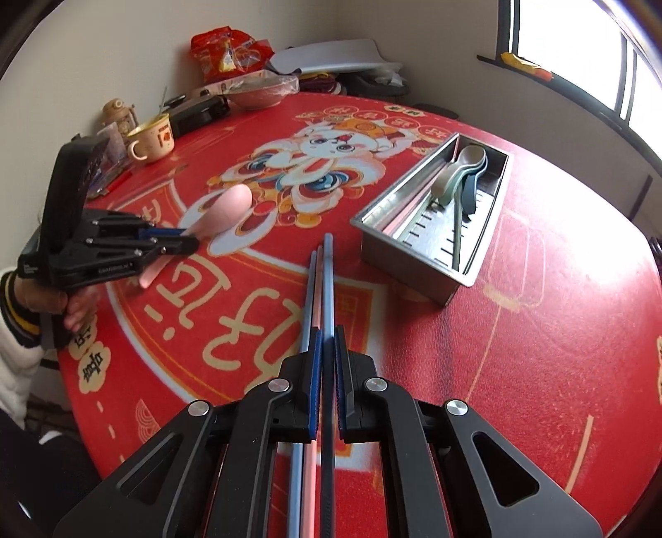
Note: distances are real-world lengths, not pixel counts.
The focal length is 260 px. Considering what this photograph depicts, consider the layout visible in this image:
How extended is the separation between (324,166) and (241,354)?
25.6cm

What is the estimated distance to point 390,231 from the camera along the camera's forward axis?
0.734 ft

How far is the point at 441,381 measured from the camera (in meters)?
0.14

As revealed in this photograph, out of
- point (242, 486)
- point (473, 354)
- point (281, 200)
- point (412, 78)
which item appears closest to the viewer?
point (242, 486)

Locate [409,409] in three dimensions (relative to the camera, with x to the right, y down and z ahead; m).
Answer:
(0.024, 0.039, 0.064)

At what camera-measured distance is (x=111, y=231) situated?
178 millimetres

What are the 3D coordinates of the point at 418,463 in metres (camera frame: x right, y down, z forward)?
(0.021, 0.044, 0.045)

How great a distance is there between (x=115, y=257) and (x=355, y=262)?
196mm

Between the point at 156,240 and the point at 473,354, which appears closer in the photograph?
the point at 473,354

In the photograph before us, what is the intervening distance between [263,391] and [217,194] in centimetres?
28.8

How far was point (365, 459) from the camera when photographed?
0.12 m

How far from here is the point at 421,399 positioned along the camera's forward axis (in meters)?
0.14

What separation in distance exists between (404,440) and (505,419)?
134 millimetres

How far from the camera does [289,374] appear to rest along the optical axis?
0.285 ft

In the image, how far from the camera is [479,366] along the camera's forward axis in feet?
0.48

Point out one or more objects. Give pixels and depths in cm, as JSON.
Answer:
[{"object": "light blue chopstick", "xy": [310, 298], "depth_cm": 19.1}, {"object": "steel tray", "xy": [397, 199], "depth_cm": 22.2}, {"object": "mug", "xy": [151, 139], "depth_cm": 36.5}, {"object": "plastic-covered bowl", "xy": [261, 91], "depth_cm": 47.6}, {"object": "dark blue chopstick", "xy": [328, 286], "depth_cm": 16.3}]

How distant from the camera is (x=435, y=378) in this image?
147 mm

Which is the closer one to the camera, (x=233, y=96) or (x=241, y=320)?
(x=241, y=320)
